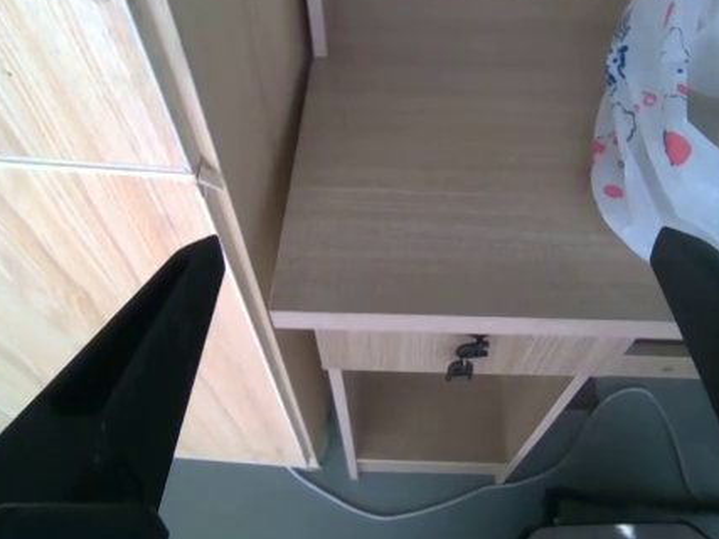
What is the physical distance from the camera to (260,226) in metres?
0.500

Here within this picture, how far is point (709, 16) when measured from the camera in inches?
21.98

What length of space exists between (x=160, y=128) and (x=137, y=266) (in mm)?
173

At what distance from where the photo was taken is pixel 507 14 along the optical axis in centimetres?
67.3

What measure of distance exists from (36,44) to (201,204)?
13.6 centimetres

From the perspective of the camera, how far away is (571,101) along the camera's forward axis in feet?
1.908

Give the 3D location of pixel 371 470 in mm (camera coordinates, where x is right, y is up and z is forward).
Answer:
(20, -379, 1043)

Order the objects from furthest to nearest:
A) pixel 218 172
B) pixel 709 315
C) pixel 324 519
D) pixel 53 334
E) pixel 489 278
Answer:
pixel 324 519 → pixel 53 334 → pixel 489 278 → pixel 218 172 → pixel 709 315

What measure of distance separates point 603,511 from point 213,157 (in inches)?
38.80

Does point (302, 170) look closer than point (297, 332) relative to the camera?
Yes

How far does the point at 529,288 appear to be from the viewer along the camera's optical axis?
452 mm

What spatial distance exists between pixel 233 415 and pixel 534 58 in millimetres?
599

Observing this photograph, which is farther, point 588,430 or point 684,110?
point 588,430

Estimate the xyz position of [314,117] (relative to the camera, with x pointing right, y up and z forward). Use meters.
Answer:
(-0.047, 0.153, 0.570)

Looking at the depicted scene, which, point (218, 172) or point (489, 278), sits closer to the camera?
point (218, 172)

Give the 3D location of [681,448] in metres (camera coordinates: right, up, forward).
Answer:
(0.627, -0.351, 1.063)

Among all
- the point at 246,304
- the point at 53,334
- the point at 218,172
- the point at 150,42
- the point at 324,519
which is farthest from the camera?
the point at 324,519

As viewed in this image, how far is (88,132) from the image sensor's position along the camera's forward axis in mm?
354

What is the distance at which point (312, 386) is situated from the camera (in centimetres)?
84.2

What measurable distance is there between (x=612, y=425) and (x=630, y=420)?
1.60 inches

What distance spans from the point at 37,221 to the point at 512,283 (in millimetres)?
377

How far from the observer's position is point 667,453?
1057mm

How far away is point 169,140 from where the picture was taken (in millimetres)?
351
